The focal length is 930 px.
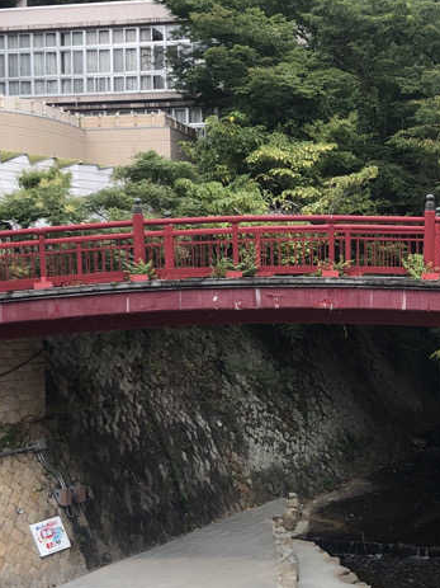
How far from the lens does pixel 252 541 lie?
22.3m

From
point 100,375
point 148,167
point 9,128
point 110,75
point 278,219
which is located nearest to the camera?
point 278,219

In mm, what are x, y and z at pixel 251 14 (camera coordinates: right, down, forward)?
(1118, -9320, 32072)

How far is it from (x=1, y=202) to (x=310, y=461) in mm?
12228

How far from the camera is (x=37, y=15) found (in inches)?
1657

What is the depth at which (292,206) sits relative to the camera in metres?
27.9

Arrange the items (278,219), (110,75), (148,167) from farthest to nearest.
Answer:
(110,75)
(148,167)
(278,219)

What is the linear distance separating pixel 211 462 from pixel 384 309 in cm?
997

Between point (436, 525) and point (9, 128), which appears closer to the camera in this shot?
point (436, 525)

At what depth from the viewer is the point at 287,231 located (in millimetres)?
17863

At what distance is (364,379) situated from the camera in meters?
35.5

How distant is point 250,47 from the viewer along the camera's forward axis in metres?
31.9

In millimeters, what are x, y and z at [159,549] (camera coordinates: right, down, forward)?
(-1429, 6016, 21894)

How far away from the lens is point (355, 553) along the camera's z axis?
73.9ft

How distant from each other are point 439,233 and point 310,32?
1932 centimetres

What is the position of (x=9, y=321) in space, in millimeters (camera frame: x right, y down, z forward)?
(-4005, 561, 18404)

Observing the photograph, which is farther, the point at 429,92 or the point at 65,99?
the point at 65,99

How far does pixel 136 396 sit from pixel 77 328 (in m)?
5.63

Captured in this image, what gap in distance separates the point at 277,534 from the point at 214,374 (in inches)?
263

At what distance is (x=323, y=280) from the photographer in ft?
57.1

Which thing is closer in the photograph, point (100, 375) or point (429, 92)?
point (100, 375)

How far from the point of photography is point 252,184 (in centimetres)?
2770

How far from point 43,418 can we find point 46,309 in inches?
146
